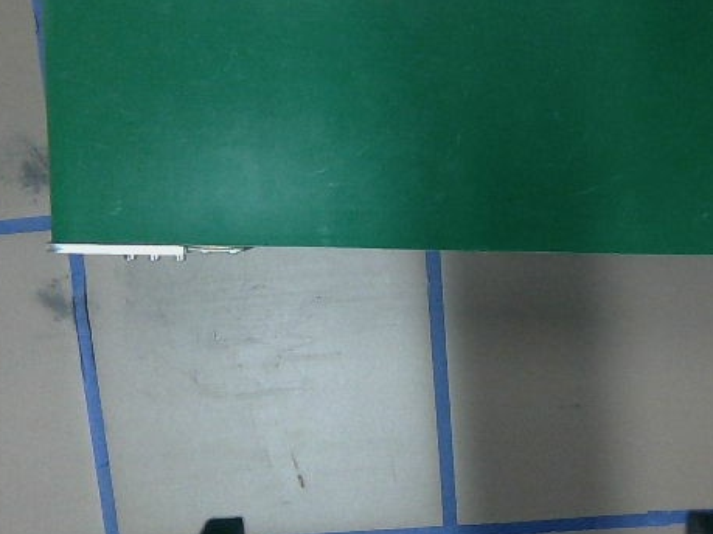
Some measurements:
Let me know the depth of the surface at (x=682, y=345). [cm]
Close to 47.2 centimeters.
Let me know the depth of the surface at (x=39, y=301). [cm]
Close to 50.7 centimeters.
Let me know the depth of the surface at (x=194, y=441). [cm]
Close to 51.0 centimeters.
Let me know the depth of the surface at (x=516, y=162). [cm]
Close to 39.8 centimeters.
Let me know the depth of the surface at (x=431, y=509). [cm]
Close to 50.2 centimeters.
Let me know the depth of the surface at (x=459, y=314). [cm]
Close to 48.3 centimeters.
